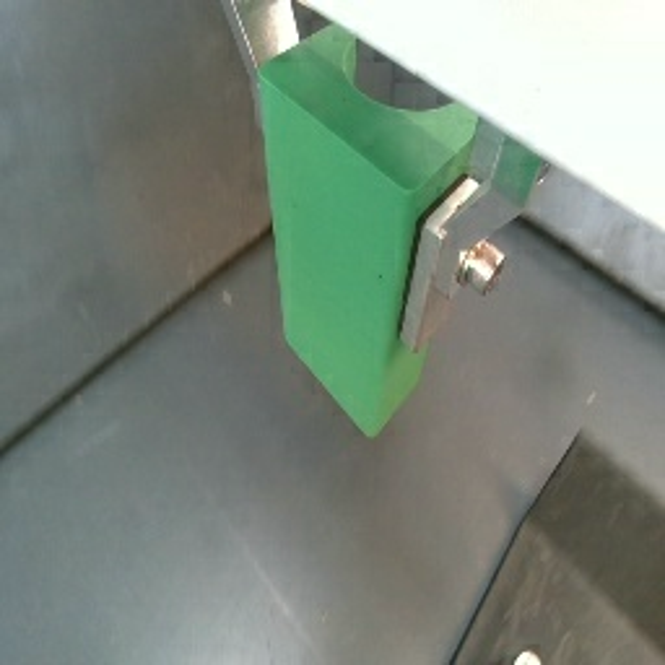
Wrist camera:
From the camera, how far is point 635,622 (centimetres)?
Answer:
17.4 centimetres.
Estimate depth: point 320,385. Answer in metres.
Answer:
0.236 metres.
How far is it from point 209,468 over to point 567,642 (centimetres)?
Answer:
17.5 centimetres.
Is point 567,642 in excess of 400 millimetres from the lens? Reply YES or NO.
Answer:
NO.
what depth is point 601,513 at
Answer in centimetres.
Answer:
17.9 centimetres.
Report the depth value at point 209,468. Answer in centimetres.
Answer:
21.3 centimetres.
